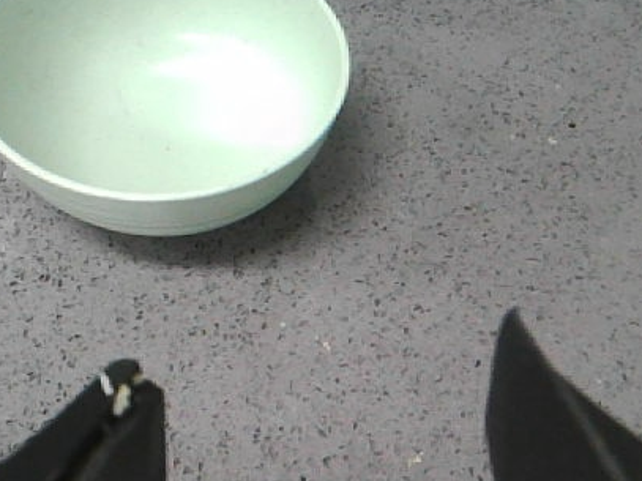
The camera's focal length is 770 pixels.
<question>What movement along the gripper's own three axes takes its tips to the green bowl near (x=155, y=78)?
1) 70 millimetres right, 1 millimetre up, 235 millimetres forward 2) 70 millimetres left, 1 millimetre up, 235 millimetres forward</question>
<answer>2</answer>
